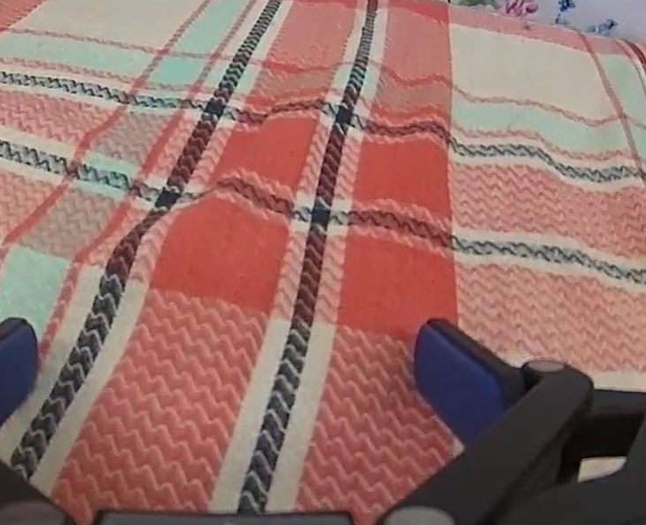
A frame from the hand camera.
Q: Where in the image can you see a plaid bedspread? Return JSON.
A: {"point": [241, 172]}
